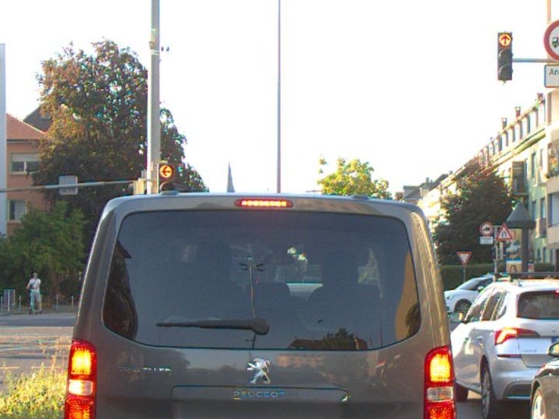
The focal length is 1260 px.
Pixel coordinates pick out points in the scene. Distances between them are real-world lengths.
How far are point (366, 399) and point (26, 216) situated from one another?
76.7m

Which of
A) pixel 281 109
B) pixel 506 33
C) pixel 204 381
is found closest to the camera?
pixel 204 381

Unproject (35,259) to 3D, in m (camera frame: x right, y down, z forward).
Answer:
(-15.04, 2.92, 78.20)

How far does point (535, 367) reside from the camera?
42.8 ft

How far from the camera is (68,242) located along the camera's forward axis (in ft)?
263

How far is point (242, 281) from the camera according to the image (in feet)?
18.6

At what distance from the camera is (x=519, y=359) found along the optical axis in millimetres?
13074

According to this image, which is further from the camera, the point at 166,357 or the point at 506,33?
the point at 506,33

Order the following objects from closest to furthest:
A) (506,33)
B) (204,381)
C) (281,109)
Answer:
(204,381) → (506,33) → (281,109)

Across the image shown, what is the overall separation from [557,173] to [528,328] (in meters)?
59.9

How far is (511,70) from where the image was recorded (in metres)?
22.3

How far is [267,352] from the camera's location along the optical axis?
5.49m

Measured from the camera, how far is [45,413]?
35.1 ft

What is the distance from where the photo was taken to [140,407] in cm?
552

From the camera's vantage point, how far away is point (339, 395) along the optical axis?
18.0ft

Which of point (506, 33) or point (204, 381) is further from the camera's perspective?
point (506, 33)

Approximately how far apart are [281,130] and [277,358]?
2011 inches

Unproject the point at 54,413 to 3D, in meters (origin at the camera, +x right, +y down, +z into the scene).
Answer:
(-1.88, 1.62, 10.50)

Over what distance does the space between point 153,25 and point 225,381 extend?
16488 mm

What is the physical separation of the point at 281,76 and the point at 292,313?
51410 millimetres

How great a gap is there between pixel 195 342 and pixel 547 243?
69645 mm

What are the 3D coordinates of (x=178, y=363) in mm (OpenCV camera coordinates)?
(-441, 639, 5506)
